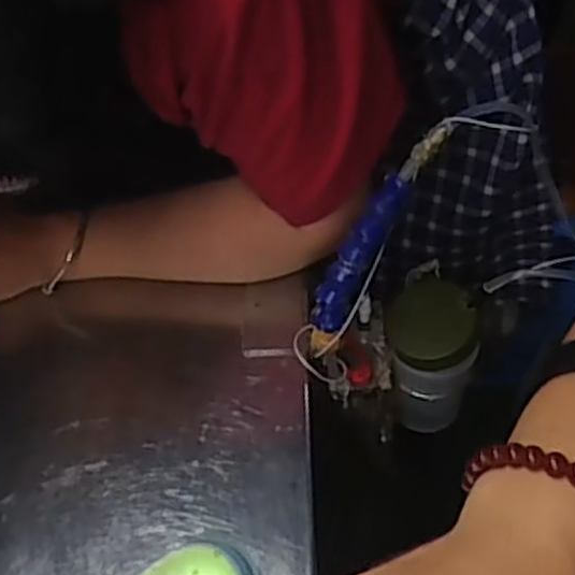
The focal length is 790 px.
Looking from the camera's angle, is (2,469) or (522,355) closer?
(2,469)

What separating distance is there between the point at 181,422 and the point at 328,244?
0.164m

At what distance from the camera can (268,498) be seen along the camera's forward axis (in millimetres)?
526

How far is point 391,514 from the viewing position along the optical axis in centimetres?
73.3

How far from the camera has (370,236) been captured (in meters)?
0.528

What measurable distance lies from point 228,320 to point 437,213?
35.8cm

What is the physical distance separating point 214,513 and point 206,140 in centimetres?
24.0

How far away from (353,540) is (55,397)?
0.975ft

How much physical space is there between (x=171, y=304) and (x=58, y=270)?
8.8 centimetres

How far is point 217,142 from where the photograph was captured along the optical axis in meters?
0.524

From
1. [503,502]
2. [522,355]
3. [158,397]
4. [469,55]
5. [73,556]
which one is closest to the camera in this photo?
[503,502]

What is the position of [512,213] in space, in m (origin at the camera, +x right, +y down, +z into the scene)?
(0.272, -0.090, 0.933)

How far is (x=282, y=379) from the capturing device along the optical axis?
1.910 feet

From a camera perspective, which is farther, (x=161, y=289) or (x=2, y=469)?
(x=161, y=289)

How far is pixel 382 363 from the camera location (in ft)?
2.115

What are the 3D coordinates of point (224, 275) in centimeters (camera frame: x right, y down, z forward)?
(-4.8, -1.0, 62.4)

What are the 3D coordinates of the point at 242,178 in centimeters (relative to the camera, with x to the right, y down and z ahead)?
(-3.1, -7.7, 55.9)

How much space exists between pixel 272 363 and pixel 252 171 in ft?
0.468

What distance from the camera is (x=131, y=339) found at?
63.3 cm

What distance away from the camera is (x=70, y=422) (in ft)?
1.853

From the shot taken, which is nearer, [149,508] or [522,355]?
[149,508]

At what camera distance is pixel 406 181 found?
20.32 inches

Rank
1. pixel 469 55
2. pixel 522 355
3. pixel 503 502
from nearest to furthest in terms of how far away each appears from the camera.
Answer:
1. pixel 503 502
2. pixel 469 55
3. pixel 522 355
